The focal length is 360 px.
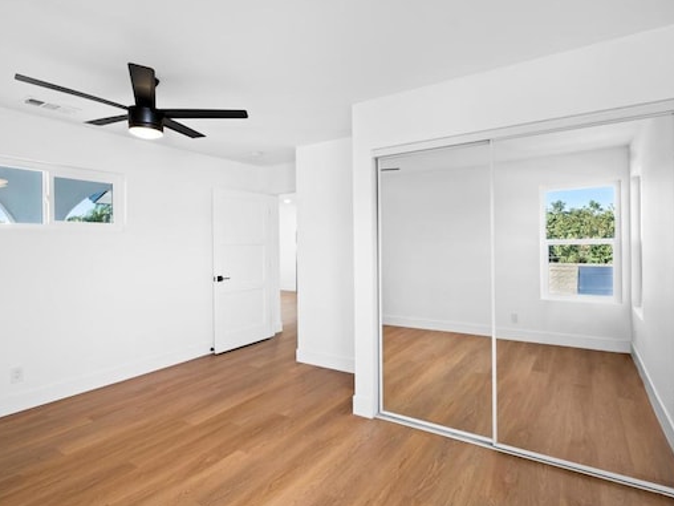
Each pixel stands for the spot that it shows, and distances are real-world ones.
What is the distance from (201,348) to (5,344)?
1965 millimetres

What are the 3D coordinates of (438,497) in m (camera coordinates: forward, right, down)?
(2.10, 0.58, 1.39)

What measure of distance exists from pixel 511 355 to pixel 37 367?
4104mm

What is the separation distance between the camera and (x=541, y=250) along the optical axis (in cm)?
253

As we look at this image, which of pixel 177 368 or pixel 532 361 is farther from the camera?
pixel 177 368

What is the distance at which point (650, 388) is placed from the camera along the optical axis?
2464mm

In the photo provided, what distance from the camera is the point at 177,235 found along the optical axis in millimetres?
4573

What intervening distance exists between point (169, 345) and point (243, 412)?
70.1 inches

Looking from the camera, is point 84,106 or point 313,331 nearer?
point 84,106

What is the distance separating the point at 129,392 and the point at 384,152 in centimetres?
341

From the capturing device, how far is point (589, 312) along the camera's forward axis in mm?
2453

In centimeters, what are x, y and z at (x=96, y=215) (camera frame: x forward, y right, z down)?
(388, -252, -40)

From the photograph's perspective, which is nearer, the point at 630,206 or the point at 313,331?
the point at 630,206

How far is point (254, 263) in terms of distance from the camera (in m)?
5.39

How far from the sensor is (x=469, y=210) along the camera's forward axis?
9.25 ft

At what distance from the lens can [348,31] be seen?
208 cm

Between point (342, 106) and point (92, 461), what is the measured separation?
329 cm

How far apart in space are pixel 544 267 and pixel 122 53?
315 cm

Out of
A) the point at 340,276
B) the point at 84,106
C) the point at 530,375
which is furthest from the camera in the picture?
the point at 340,276

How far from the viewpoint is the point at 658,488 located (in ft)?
6.71

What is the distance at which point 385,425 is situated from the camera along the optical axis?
2.96m

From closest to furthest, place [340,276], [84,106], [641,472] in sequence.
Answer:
[641,472] → [84,106] → [340,276]

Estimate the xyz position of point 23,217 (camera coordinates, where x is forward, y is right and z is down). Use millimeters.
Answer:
(3383, -2851, -331)
